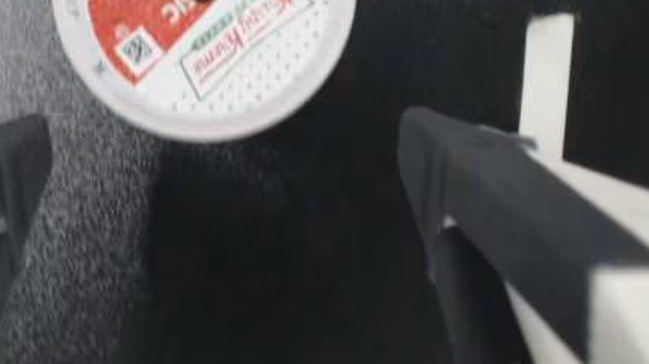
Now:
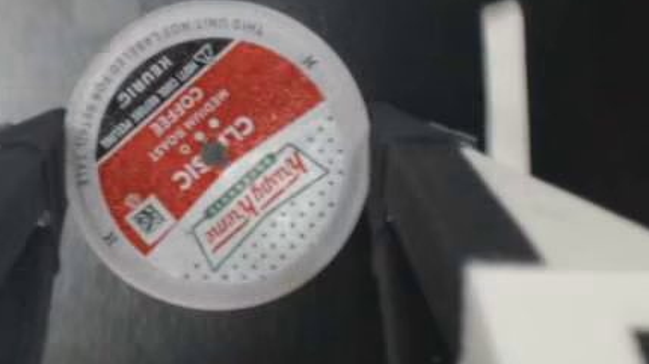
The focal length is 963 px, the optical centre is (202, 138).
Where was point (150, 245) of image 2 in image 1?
moved
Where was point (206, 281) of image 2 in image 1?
moved
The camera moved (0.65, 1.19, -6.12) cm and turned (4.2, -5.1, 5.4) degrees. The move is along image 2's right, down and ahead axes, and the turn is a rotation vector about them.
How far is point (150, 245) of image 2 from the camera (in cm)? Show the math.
In image 1: it moved, so can't triangulate
Estimated depth ~ 12.4 cm
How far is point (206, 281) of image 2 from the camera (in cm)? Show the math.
In image 1: it moved, so can't triangulate
Estimated depth ~ 12.3 cm
